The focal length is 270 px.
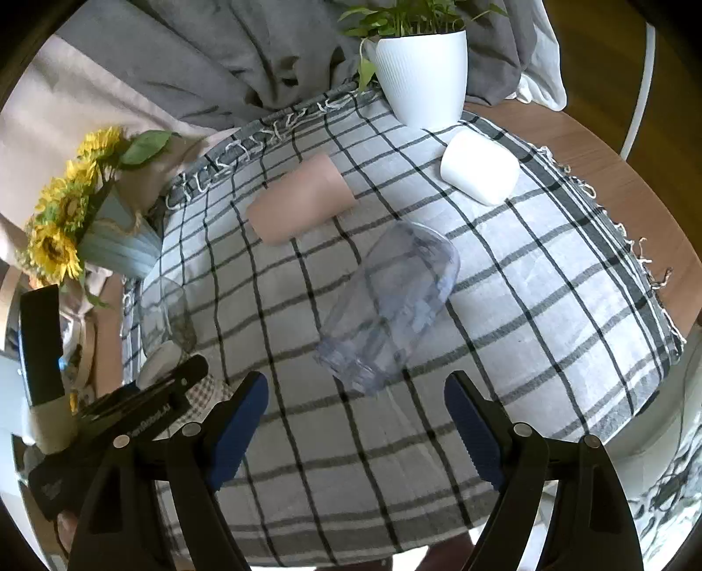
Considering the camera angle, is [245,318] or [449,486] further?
[245,318]

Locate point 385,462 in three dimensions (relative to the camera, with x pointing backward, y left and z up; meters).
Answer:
(-0.184, -0.024, -0.126)

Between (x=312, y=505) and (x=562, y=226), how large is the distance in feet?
1.176

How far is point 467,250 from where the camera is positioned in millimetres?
235

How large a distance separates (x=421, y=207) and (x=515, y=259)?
0.364ft

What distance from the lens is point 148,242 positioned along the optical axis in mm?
363

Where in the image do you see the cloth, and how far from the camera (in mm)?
[505, 286], 211 mm

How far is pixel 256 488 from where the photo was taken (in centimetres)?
19.9

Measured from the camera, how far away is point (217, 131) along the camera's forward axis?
16.15 inches

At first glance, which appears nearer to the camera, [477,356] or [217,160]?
[477,356]

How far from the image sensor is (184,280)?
1.100ft

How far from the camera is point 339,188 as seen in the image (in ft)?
0.811

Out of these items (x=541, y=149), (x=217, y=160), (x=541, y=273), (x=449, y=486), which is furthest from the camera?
(x=217, y=160)

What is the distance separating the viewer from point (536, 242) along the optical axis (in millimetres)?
216

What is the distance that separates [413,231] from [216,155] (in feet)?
1.408

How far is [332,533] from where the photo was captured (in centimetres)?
16.6

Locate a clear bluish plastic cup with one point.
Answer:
[391,303]

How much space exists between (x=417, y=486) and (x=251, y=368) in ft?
0.615

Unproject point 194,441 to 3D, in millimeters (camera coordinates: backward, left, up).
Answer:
(-63, 48, -42)
